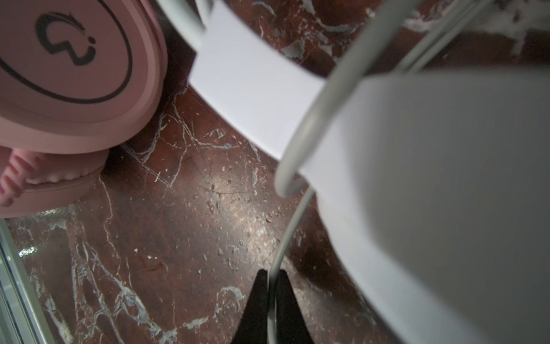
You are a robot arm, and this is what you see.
the surface at (263, 28) z-depth:
117 mm
estimated depth of the surface at (219, 261):
130 mm
the surface at (273, 44) distance from viewpoint:
115 mm
lens-to-surface at (435, 39) distance:
87 mm
the surface at (111, 44) to the surface at (65, 277) straight line:
220 mm
